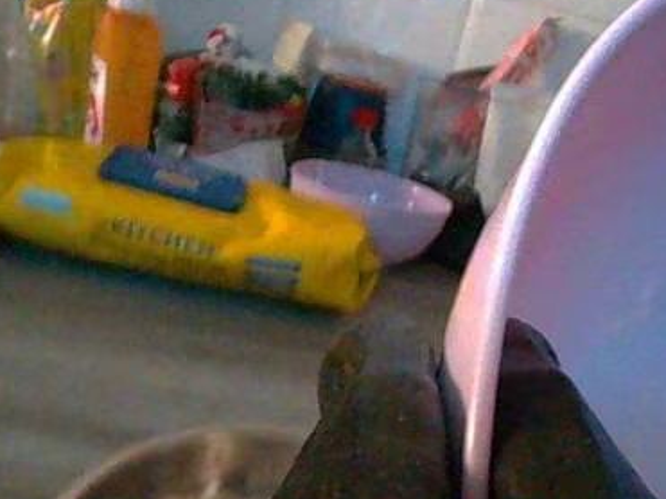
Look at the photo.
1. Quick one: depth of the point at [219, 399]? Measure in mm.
It's about 346 mm away.
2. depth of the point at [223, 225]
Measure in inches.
It's about 18 in away.
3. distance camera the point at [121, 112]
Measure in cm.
The point at [121, 112] sits about 58 cm away.
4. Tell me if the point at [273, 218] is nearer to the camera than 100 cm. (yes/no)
Yes.
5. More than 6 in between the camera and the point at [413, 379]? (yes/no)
No.
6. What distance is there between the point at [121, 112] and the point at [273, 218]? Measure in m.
Somewhere around 0.20 m.
